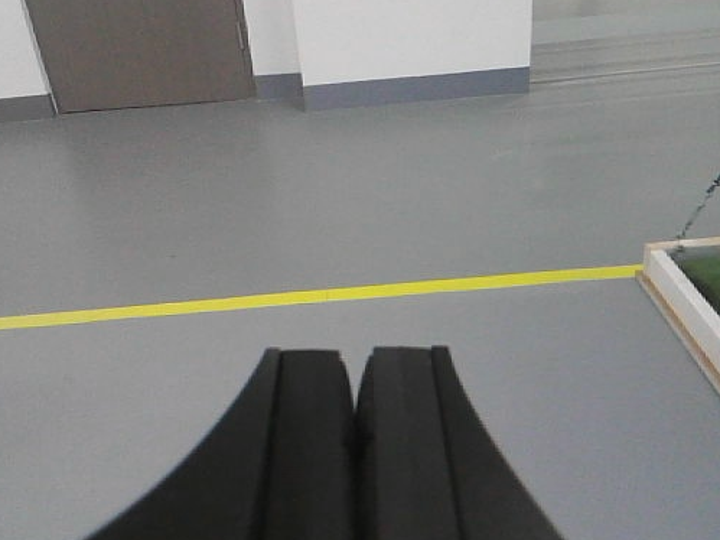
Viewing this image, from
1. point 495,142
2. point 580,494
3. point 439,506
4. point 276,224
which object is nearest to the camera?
point 439,506

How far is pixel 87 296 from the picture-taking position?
1848 millimetres

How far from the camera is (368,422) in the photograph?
11.1 centimetres

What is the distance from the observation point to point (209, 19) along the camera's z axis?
2.962 meters

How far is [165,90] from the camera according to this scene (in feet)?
10.241

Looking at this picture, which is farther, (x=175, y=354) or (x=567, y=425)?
(x=175, y=354)

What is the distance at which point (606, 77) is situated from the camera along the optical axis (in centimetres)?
294.4

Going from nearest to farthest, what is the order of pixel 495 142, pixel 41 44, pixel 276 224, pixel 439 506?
pixel 439 506 < pixel 276 224 < pixel 495 142 < pixel 41 44

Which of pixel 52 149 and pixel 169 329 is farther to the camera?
pixel 52 149

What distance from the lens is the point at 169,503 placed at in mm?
93

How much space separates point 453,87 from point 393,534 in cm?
293.5

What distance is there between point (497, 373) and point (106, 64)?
2.387m

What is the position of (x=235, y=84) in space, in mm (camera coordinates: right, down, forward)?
(-551, -822, 3110)

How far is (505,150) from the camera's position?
2.396 m

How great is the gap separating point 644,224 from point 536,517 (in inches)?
77.32

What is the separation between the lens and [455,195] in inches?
84.61

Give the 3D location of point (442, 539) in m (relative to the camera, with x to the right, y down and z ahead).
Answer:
(0.010, 0.032, 0.089)

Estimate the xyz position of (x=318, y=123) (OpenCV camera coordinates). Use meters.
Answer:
(-0.168, -0.583, 2.796)

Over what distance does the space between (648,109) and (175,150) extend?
176.9cm

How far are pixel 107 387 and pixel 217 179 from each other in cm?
104.0

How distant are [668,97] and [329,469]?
9.571 feet

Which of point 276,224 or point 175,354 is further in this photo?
point 276,224

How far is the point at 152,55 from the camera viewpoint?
304.1cm
